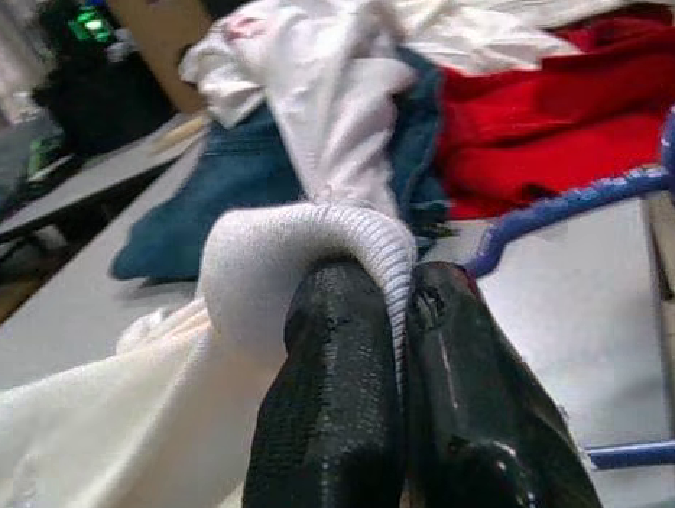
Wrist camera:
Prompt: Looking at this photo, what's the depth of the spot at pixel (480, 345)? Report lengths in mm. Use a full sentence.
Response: The spot at pixel (480, 345) sits 66 millimeters from the camera.

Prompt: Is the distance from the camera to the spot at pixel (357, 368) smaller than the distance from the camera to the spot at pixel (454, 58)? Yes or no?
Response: yes

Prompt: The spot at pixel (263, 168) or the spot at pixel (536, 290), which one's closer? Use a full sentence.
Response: Between the spot at pixel (263, 168) and the spot at pixel (536, 290), the nearer to the camera turns out to be the spot at pixel (536, 290).

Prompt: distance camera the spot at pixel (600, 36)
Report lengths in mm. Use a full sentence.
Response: The camera is separated from the spot at pixel (600, 36) by 476 millimeters.

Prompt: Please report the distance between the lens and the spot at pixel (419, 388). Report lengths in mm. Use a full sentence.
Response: The distance from the camera to the spot at pixel (419, 388) is 65 millimeters.

